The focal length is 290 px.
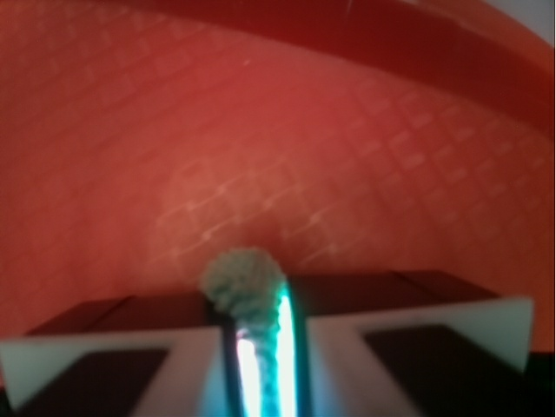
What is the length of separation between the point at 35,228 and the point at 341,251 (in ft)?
0.276

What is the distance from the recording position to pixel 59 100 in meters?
0.077

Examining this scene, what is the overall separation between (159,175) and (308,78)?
4.8 cm

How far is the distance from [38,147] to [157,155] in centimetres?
3.5

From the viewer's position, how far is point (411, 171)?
0.251ft

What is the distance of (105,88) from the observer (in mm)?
77

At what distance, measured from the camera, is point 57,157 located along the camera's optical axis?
0.076m

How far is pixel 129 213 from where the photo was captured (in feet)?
0.248

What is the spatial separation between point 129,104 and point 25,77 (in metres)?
0.035

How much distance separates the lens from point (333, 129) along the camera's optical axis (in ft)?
0.253

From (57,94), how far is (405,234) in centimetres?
10.5

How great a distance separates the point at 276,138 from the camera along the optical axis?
7.7cm

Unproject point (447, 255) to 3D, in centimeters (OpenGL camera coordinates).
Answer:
(5.0, -1.2, -7.5)

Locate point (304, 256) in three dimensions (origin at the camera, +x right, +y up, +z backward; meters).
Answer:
(0.011, -0.011, -0.075)

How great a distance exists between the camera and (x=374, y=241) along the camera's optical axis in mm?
75

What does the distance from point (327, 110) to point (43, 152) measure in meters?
0.080

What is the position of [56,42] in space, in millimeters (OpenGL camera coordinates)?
(-62, 51, -78)

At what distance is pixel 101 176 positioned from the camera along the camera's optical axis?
76mm
